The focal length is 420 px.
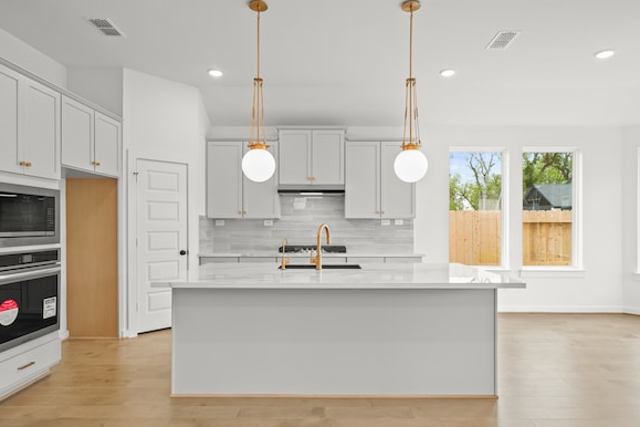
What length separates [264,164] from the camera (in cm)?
300

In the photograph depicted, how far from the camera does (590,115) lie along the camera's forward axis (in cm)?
561

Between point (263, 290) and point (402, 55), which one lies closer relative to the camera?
point (263, 290)

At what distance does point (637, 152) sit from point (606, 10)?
331 centimetres

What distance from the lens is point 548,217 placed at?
6.01 meters

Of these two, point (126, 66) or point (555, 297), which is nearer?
point (126, 66)

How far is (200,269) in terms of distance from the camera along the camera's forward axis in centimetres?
324

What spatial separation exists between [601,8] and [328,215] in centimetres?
372

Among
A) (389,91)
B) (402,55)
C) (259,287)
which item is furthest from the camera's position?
(389,91)

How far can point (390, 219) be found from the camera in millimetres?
5867

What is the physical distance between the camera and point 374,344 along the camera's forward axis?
2.93 meters

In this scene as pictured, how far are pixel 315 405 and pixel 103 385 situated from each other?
1.65 meters

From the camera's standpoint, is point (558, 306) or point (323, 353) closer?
point (323, 353)

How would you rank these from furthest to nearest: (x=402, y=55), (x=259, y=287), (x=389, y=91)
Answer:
1. (x=389, y=91)
2. (x=402, y=55)
3. (x=259, y=287)

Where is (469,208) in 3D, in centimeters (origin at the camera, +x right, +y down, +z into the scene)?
(214, -7, 607)

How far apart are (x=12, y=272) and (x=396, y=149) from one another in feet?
14.3

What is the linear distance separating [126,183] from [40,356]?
192 cm

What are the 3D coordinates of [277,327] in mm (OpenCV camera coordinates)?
(-291, 793, 2931)

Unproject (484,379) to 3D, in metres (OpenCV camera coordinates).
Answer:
(1.14, 1.15, 2.92)

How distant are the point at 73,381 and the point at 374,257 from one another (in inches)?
138

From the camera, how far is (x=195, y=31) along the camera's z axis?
146 inches

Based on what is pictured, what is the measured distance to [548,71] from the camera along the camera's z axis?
4583 millimetres

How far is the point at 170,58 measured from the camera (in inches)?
168
